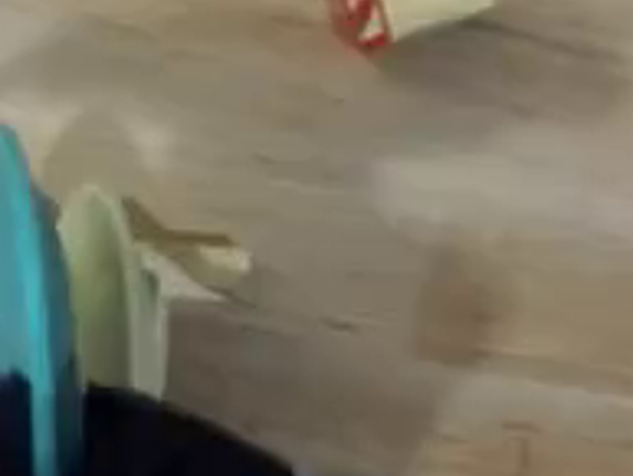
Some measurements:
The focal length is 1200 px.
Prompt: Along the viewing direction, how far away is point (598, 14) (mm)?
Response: ~383 mm

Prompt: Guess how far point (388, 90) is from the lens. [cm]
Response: ~36.8 cm

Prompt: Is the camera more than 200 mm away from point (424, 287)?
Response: yes

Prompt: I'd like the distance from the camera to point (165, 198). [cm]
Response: ~35.2 cm

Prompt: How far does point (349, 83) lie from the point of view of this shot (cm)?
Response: ~36.5 cm

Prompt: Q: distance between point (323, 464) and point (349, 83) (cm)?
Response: ~11.3 cm

